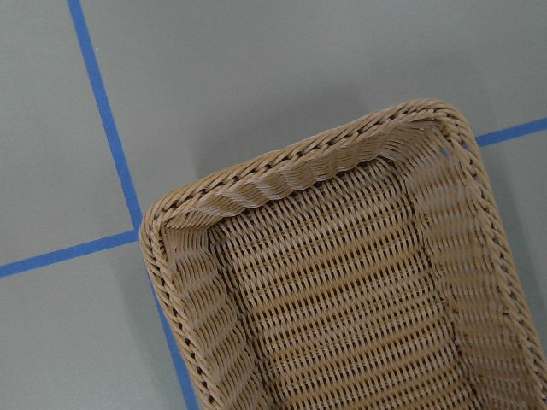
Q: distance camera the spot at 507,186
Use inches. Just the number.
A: 14
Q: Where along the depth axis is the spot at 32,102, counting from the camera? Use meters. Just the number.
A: 0.33
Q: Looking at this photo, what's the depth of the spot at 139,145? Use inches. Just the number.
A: 13
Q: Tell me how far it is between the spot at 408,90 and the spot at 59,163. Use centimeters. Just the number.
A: 31
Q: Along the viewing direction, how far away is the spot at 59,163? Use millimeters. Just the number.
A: 337
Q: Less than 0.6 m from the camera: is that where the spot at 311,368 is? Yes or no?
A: yes
